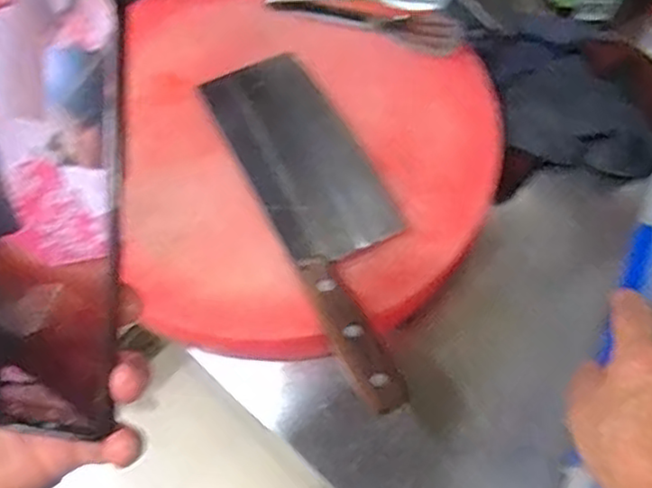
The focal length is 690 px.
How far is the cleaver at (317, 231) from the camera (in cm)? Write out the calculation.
Edge pixels: (236, 71), (406, 401)
Physical span ~ 28.8 cm
Span in the image = sqrt((406 - 236)**2 + (401 - 71)**2) = 371 px
Distance from the camera = focal length * physical span / span in the image = 690 * 28.8 / 371 = 53.6 cm
